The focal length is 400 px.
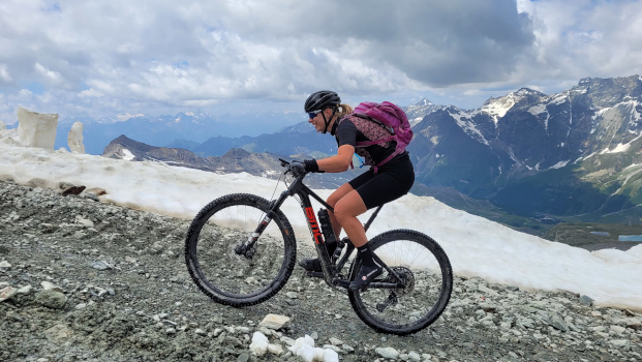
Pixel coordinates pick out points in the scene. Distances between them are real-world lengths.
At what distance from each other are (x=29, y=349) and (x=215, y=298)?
2539 millimetres

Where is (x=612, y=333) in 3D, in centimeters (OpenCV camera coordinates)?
(572, 299, 805)

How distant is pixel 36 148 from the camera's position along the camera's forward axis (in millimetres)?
16102

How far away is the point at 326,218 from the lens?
6.26m

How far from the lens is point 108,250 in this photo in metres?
8.08

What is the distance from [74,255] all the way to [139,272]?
1303mm

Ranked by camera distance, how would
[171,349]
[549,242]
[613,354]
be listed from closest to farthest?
[171,349] → [613,354] → [549,242]

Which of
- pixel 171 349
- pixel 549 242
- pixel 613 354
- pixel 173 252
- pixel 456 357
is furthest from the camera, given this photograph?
pixel 549 242

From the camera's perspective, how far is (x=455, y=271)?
39.3 feet

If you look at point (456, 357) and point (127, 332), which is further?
point (456, 357)

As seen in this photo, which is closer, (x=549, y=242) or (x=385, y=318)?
(x=385, y=318)

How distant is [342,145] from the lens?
5679 mm

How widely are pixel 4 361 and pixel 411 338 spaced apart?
528cm

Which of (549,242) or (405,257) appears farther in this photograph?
(549,242)

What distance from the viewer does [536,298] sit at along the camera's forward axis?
33.2 ft

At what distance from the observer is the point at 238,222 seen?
6.52 metres

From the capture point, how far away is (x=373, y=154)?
6306 millimetres

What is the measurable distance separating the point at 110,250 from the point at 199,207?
4918 mm

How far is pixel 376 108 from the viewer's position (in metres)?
6.23

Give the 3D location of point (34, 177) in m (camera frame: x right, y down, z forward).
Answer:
(-9.33, -0.12, 12.68)

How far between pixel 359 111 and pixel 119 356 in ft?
14.8

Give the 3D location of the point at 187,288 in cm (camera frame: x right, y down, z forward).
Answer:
(-226, 181, 671)

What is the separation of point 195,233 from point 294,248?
5.12 feet
